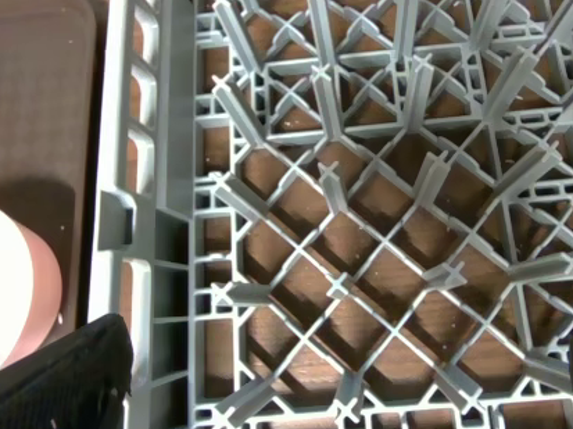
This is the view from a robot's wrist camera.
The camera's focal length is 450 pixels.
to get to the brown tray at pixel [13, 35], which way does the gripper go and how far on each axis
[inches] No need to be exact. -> left 10 in / up 1 in / forward 12 in
